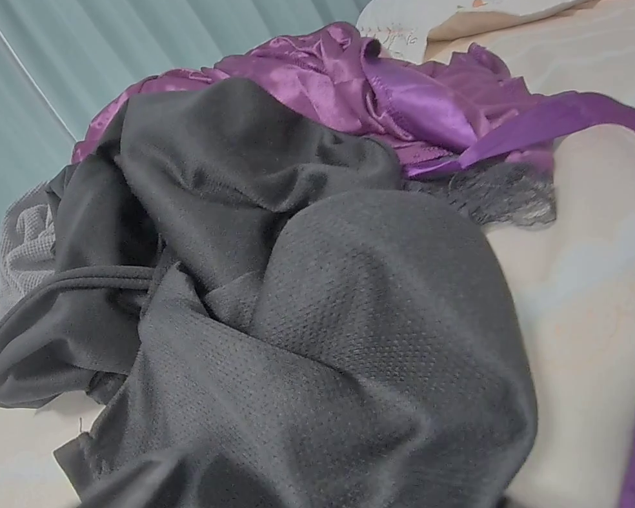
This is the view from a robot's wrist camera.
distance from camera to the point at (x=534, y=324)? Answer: 0.086 m
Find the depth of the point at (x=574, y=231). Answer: 0.102 m
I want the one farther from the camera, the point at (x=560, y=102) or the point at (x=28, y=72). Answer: the point at (x=28, y=72)
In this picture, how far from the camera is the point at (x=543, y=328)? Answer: 0.083 m
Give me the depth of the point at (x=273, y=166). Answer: 0.160 m
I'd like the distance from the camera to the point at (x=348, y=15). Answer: 1.152 m
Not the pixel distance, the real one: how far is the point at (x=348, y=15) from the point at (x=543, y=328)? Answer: 1.424 m
